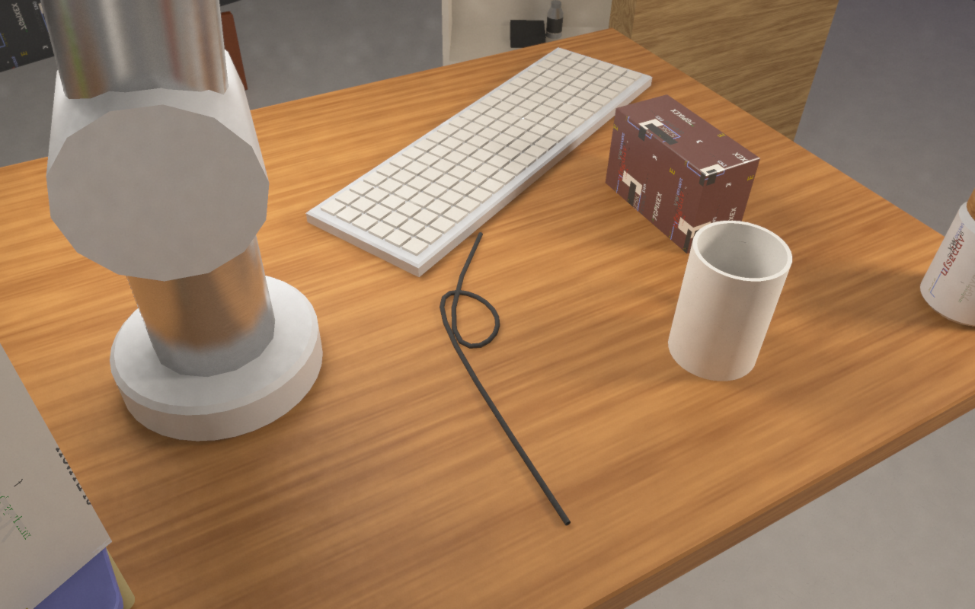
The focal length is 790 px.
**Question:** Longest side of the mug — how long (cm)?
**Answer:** 12 centimeters.

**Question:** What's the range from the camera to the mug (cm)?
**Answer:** 53 centimeters.

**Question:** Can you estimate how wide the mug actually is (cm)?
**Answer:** 6 centimeters.

